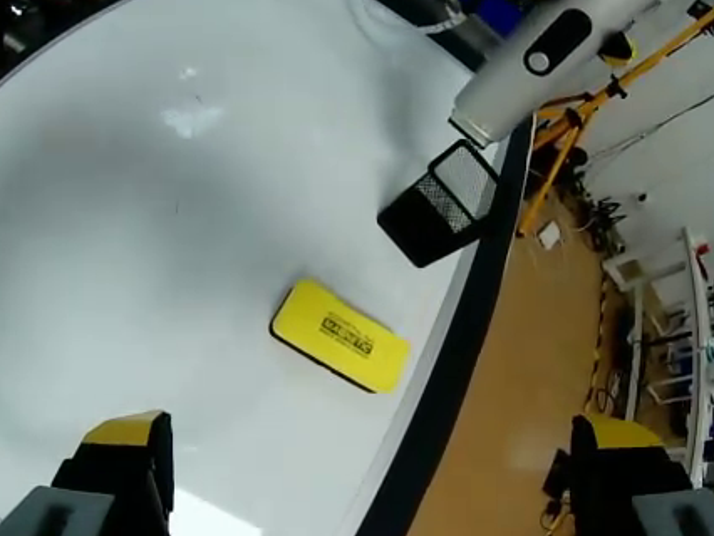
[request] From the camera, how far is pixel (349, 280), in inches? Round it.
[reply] 13 inches
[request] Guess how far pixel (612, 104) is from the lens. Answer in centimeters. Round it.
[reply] 169 centimeters
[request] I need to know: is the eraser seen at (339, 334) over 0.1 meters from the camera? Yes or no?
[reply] yes
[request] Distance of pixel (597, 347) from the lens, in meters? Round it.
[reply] 1.78 meters
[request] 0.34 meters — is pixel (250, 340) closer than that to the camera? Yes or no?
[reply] yes
